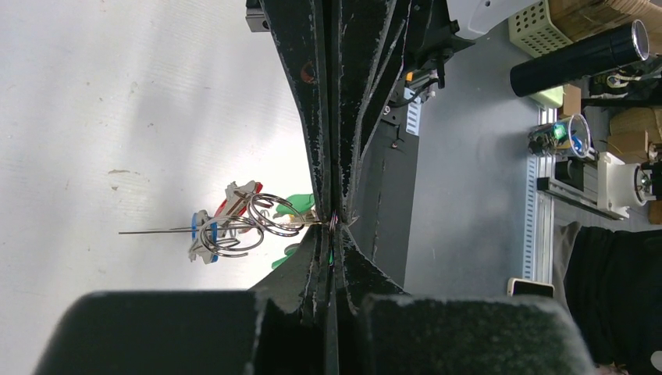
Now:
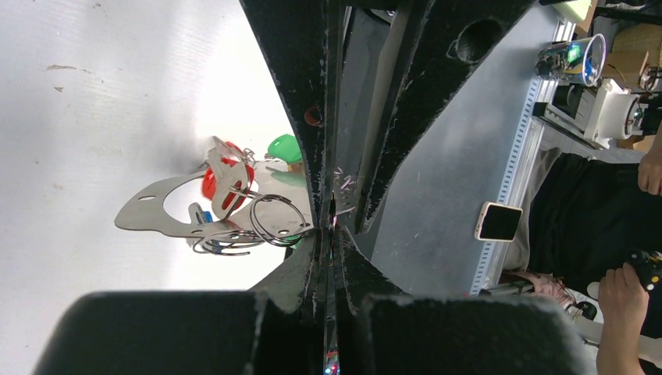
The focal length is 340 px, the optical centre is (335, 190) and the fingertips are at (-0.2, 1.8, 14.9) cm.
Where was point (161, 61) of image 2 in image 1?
[196, 162]
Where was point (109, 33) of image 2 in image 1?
[157, 144]
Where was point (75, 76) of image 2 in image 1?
[128, 177]
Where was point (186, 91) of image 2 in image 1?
[215, 185]
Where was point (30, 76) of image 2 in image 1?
[95, 180]
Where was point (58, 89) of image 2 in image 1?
[114, 188]
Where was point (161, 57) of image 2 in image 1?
[196, 159]
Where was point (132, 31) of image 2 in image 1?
[174, 141]
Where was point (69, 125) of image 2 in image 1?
[119, 217]
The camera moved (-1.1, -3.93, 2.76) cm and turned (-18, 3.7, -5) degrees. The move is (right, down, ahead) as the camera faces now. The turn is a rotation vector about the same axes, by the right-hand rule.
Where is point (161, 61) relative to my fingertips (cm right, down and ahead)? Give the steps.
Same point in image 1: (196, 162)
Lens distortion: small
Without the rotation = (196, 162) rotated by (18, -3.7, 5) degrees = (164, 30)
Parallax in y = 30 - 61 = -31 px
Pixels from centre = 30 - 190 = -160 px
Depth = (focal length × move down - pixels from centre × move ahead) / parallax = (340 × (-3.93) - (-160) × 2.76) / (-31) = (-1336.2 - (-441.6)) / (-31) = -894.6 / (-31) = 28.9 cm
Right of the camera ≈ -14.9 cm
Down from the camera ≈ -11.1 cm
Offset = (right, down, depth) - fingertips = (-14.9, -11.1, 28.9) - (-0.2, 1.8, 14.9) = (-14.7, -12.9, 14.0) cm
If I closed now, would that point be between the fingertips? no
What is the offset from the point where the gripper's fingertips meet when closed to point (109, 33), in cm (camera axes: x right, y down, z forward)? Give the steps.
Same point in image 1: (157, 144)
Lens distortion: small
Without the rotation = (157, 144) rotated by (18, -3.7, 5) degrees = (117, 2)
Parallax in y = 2 - 33 = -31 px
Pixels from centre = 2 - 190 = -188 px
Depth = (focal length × move down - pixels from centre × move ahead) / parallax = (340 × (-3.93) - (-188) × 2.76) / (-31) = (-1336.2 - (-518.88)) / (-31) = -817.32 / (-31) = 26.4 cm
Right of the camera ≈ -17.8 cm
Down from the camera ≈ -12.4 cm
Offset = (right, down, depth) - fingertips = (-17.8, -12.4, 26.4) - (-0.2, 1.8, 14.9) = (-17.6, -14.2, 11.5) cm
If I closed now, would that point be between the fingertips? no
